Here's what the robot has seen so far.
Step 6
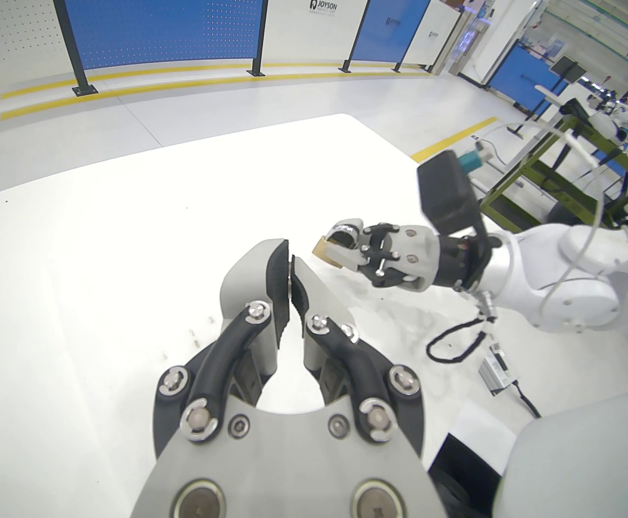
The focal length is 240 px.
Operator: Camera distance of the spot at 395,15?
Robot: 2804 mm
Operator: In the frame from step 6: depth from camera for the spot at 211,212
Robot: 353 mm
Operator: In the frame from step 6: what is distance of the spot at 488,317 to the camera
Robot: 224 mm
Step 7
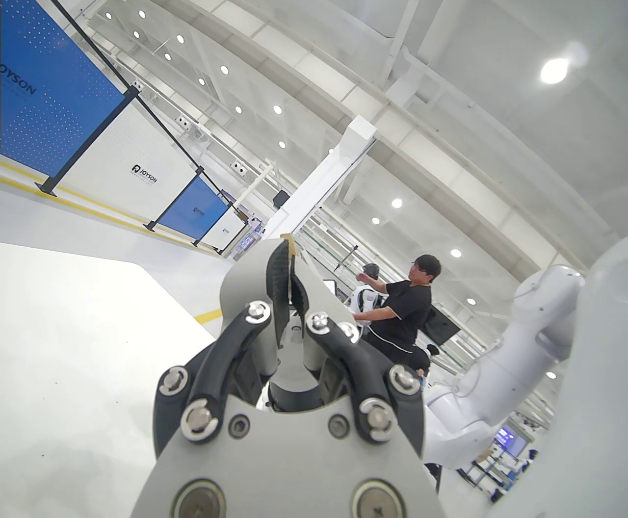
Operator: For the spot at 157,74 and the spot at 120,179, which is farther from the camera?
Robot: the spot at 157,74
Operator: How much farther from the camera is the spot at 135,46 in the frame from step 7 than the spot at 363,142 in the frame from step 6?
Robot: 5031 mm
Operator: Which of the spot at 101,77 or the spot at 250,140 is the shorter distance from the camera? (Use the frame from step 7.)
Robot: the spot at 101,77
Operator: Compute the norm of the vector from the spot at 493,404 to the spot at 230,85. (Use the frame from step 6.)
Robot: 2697 mm
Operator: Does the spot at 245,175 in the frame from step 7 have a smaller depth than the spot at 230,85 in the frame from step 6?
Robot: no
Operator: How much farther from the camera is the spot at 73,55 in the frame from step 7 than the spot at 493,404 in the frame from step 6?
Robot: 366 mm
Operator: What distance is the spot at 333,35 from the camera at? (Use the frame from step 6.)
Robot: 2522 mm
